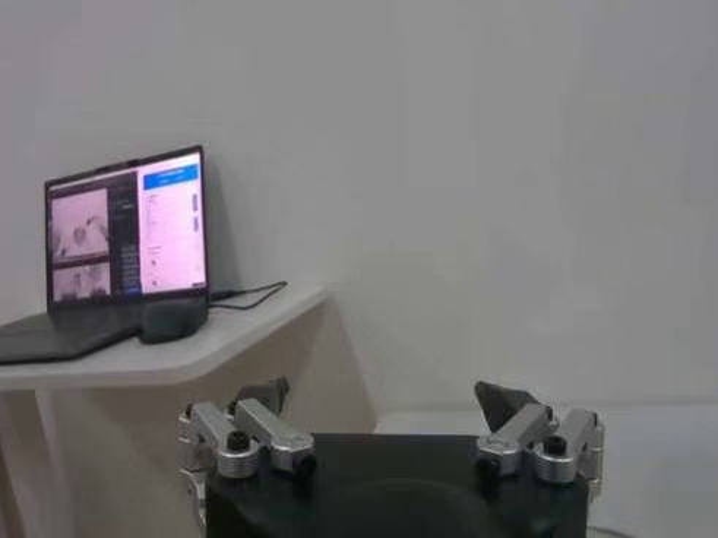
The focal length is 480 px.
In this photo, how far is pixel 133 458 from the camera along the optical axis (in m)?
0.979

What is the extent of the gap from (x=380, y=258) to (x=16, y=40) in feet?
2.641

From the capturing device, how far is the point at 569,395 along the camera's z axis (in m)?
0.665

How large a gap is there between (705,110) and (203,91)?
713 mm

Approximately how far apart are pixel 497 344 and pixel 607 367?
0.147 meters

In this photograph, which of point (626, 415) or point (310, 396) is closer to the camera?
point (626, 415)

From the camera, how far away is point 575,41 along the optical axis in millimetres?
599

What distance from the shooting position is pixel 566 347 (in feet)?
2.161

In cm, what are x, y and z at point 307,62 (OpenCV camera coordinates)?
(-7.7, -31.0, 72.3)

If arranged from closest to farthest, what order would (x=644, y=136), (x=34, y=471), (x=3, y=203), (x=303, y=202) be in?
(x=644, y=136) → (x=303, y=202) → (x=34, y=471) → (x=3, y=203)

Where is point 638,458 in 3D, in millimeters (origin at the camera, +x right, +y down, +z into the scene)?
(310, 210, 524)

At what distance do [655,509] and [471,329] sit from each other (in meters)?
0.313

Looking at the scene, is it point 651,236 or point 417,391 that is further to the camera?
point 417,391

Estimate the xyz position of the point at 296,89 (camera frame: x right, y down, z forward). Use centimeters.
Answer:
(-9.6, -27.3, 73.6)

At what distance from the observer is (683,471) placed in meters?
0.488

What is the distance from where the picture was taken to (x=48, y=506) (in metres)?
0.862

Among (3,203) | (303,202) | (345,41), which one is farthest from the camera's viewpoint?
(3,203)

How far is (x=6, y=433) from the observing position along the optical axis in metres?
0.836

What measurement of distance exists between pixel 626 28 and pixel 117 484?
3.941ft

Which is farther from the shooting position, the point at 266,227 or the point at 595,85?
the point at 266,227

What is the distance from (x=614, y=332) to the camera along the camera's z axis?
25.00 inches

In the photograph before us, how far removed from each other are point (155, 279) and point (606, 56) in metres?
0.739

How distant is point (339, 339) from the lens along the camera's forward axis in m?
0.776
